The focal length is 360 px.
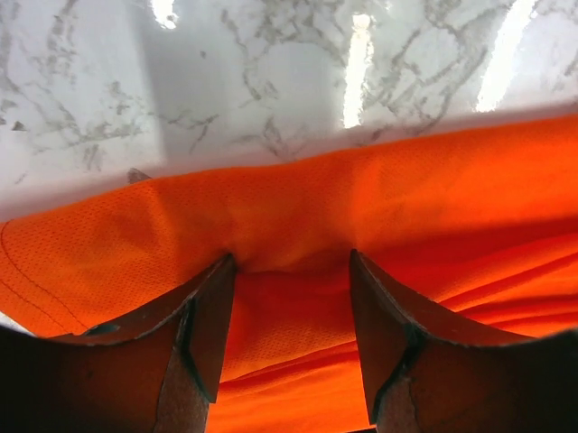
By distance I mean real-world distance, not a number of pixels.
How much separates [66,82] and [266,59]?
5.9 cm

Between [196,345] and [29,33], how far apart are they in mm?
95

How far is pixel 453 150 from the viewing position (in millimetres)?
126

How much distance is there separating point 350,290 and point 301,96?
81mm

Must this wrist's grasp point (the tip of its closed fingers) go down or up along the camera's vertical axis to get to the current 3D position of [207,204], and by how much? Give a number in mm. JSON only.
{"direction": "up", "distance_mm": 23}

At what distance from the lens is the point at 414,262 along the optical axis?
0.490ft

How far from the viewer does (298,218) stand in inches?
5.21

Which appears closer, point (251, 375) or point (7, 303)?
point (7, 303)

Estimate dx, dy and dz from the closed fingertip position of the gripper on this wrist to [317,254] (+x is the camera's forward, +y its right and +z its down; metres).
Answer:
(-0.005, 0.011, -0.004)

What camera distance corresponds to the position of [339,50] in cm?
10.6

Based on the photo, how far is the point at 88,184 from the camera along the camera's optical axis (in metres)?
0.122

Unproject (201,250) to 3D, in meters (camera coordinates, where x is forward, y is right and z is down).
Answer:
(0.135, -0.035, 0.012)

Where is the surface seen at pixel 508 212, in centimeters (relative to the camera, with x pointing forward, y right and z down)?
(14.6, 8.9, -0.2)

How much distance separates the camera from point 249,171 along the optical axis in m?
0.123

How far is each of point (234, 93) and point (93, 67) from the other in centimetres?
4.1

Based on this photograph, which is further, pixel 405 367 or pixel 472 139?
pixel 472 139

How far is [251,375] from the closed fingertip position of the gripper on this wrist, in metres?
0.063

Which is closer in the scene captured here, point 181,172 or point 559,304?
point 181,172

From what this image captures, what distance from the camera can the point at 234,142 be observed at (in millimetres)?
119

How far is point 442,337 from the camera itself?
62mm

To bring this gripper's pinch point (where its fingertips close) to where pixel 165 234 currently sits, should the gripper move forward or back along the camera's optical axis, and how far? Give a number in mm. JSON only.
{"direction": "back", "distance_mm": 22}

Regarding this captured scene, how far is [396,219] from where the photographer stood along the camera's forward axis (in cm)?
14.1

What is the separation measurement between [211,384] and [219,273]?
34 mm

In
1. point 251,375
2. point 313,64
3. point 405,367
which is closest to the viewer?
point 405,367

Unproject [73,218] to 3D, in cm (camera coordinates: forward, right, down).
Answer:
(12.0, -7.5, 0.0)

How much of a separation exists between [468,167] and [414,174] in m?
0.020

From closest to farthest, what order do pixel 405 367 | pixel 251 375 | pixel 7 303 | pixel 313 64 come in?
pixel 405 367, pixel 313 64, pixel 7 303, pixel 251 375
